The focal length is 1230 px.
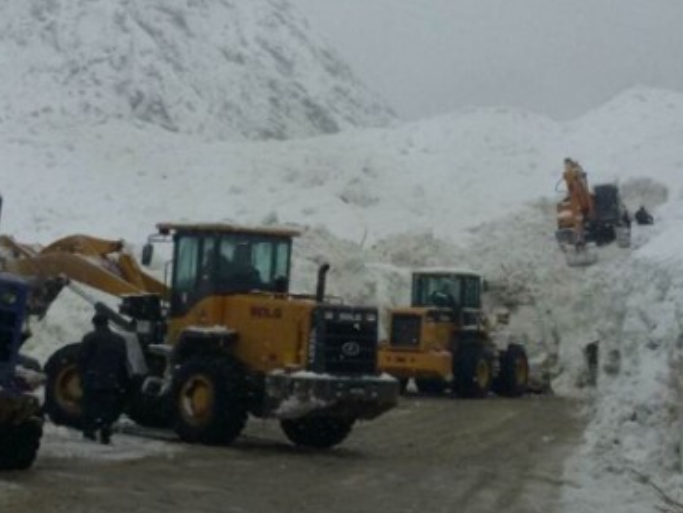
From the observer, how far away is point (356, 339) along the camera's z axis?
14.8 metres

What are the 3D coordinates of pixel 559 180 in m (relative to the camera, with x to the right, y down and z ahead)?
(7.32, -2.55, 41.42)

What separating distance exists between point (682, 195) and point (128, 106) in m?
32.3

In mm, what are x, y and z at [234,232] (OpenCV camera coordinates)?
(-1352, -303, 15405)

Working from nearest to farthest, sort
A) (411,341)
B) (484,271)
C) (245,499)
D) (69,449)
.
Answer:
(245,499) < (69,449) < (411,341) < (484,271)

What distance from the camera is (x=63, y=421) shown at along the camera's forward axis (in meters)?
15.2

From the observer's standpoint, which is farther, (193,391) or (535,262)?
(535,262)

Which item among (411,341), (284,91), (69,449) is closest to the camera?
(69,449)

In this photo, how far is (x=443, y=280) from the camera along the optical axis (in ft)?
92.8

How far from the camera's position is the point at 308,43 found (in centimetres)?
7125

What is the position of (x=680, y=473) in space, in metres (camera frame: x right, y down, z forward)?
(2.76, 1.76, 10.11)

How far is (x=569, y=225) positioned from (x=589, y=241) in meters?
0.69

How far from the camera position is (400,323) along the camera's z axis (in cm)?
2665

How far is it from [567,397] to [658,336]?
17250 millimetres

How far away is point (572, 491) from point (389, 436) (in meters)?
6.16

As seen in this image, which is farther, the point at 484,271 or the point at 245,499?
the point at 484,271

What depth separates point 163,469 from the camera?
12221 millimetres

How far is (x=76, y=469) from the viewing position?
38.4ft

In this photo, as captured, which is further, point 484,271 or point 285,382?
point 484,271

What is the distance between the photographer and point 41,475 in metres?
11.0

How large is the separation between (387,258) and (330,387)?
2158 cm

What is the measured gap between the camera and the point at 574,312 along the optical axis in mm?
34044

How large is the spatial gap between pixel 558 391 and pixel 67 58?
35762 mm
